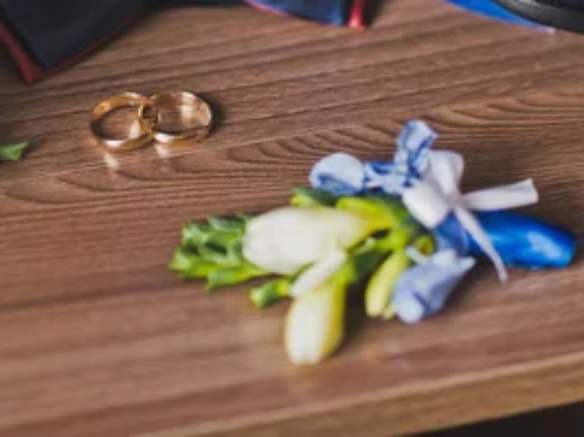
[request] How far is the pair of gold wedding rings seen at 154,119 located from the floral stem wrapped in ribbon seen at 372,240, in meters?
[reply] 0.089m
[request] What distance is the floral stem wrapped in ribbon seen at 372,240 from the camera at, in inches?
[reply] 24.9in
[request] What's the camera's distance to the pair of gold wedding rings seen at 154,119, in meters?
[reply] 0.699m
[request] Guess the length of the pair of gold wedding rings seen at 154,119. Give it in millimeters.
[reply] 35mm
